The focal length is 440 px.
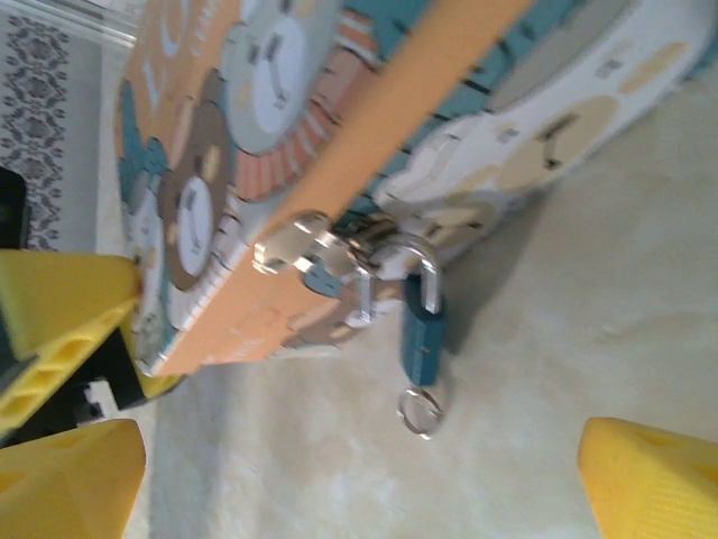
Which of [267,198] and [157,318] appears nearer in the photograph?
[267,198]

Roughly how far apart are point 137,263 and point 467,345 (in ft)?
0.375

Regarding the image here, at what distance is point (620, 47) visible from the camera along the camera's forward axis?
7.8 cm

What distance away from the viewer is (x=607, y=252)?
106mm

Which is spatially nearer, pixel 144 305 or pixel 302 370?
pixel 144 305

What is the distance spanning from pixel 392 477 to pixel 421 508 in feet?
0.049

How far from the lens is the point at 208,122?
11.0 cm

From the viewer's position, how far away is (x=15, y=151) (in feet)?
1.957

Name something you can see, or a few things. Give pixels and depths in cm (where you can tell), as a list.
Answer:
- small silver ring (419, 412)
- padlock (423, 334): 12.0 cm
- metal hasp (294, 240): 9.5 cm

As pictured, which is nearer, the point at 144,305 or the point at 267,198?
the point at 267,198

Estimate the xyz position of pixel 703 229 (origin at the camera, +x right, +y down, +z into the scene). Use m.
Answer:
(0.072, -0.009, 0.092)

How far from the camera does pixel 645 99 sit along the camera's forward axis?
95 mm

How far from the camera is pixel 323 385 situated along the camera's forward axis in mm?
189

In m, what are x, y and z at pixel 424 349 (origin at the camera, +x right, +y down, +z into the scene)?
(0.018, 0.021, 0.123)

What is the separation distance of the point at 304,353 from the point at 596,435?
0.351ft

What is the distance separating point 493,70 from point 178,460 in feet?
1.079

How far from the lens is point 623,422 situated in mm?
86

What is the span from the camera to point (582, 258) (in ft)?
0.361
